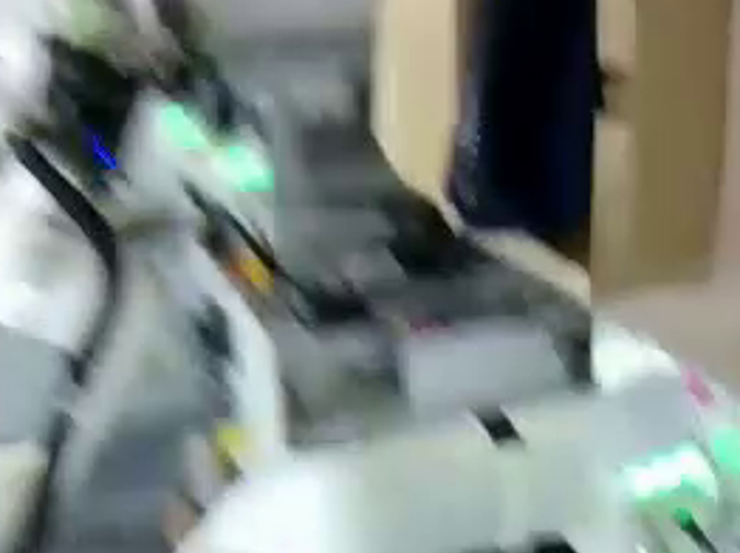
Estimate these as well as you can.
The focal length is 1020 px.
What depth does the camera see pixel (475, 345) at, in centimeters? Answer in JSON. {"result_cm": 252.5}
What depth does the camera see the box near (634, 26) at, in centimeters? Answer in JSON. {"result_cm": 51.3}
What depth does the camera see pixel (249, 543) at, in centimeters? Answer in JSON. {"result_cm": 75.8}
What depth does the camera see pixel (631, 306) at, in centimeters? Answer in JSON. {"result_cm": 68.5}
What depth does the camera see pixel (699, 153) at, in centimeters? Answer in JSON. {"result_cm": 55.8}
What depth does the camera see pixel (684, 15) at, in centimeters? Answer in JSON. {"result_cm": 52.0}
